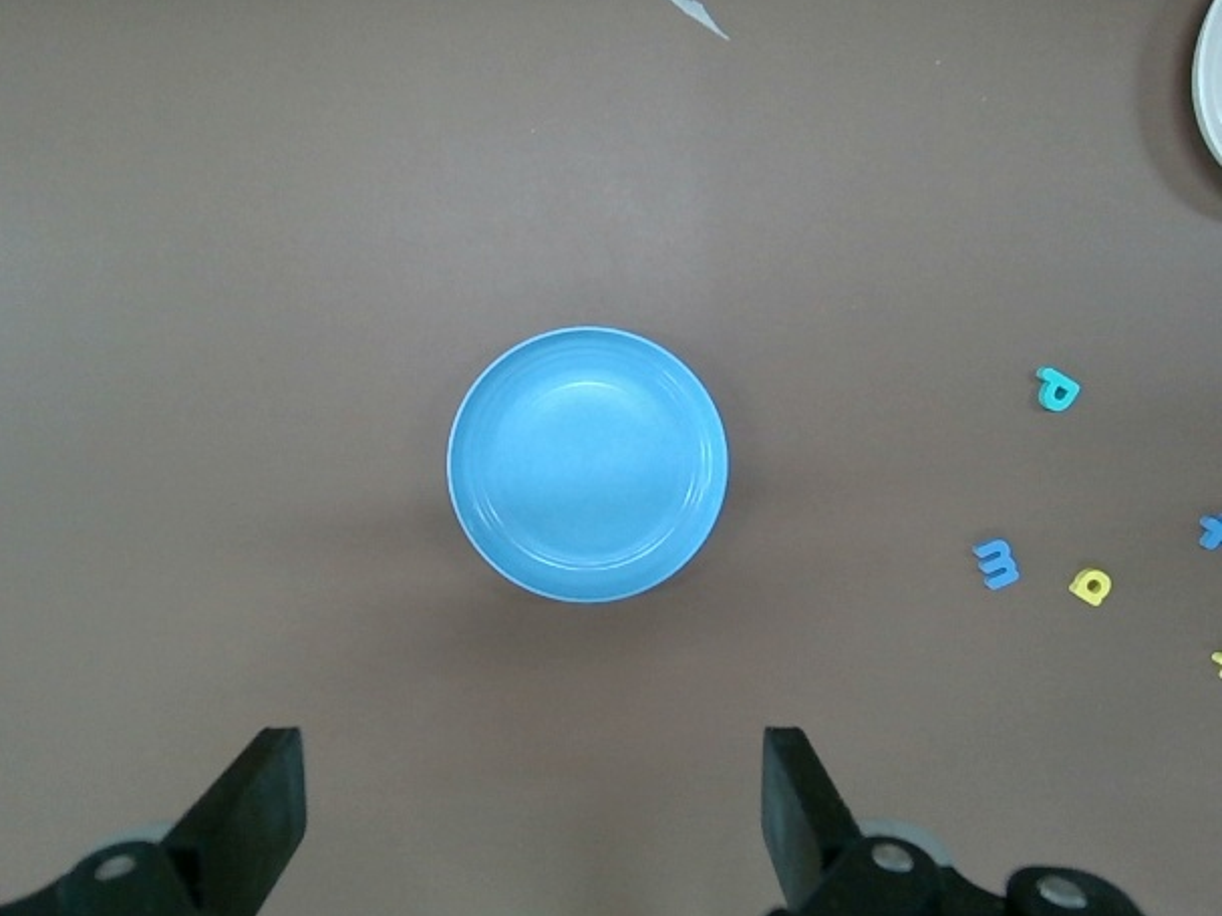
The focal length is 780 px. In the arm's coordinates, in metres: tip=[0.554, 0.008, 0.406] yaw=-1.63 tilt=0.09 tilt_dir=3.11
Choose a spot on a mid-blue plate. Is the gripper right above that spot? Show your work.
Mid-blue plate: pixel (586, 464)
Where the gripper would land: (568, 437)
Error right in the picture: about 0.013 m
Error up in the picture: about -0.020 m
Picture right, in the arm's axes = (cos(yaw), sin(yaw)) = (cos(-1.63), sin(-1.63)) = (-0.059, -0.998)
Picture up, in the arm's axes = (-sin(yaw), cos(yaw)) = (0.998, -0.059)
Move = error right * picture right + error up * picture up = 0.013 * (-0.059, -0.998) + (-0.020) * (0.998, -0.059) = (-0.021, -0.012) m
New position = tip + move = (0.554, 0.008) + (-0.021, -0.012) = (0.533, -0.004) m
Length of the move = sqrt((-0.021)^2 + (-0.012)^2) = 0.024 m
Lined up (within 0.02 m)? 0.024 >= 0.02, so no
